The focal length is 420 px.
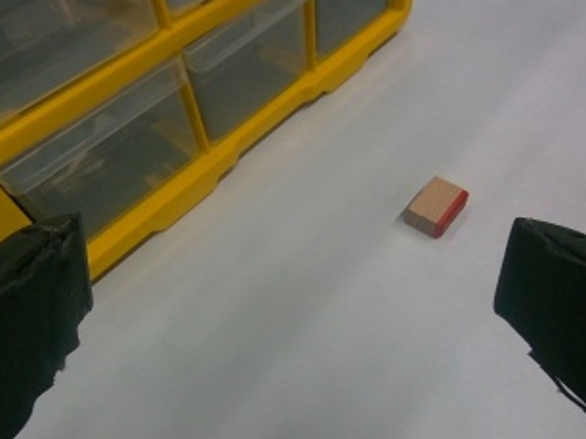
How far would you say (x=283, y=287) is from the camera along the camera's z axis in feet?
0.853

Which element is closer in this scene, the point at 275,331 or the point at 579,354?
the point at 579,354

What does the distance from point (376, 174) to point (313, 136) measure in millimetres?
63

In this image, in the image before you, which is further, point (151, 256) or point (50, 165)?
point (151, 256)

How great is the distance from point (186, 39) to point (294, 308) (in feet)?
0.557

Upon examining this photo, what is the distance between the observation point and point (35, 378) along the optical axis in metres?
0.066

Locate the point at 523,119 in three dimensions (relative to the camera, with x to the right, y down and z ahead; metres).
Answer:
(0.176, -0.077, 0.332)

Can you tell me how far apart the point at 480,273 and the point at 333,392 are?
113 mm

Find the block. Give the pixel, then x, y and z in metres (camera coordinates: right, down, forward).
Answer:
(438, 207), at (0.090, -0.008, 0.270)

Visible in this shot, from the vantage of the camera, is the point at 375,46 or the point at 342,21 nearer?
the point at 342,21

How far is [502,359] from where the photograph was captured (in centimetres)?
22.7

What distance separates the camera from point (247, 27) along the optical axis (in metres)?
0.258

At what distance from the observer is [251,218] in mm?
293

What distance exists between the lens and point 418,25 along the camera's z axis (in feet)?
1.384

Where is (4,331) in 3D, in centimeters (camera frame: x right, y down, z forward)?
(-4.4, 1.7, 5.9)

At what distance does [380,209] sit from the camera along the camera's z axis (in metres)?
0.290

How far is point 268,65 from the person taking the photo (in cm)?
30.6

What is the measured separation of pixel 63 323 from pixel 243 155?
0.267m
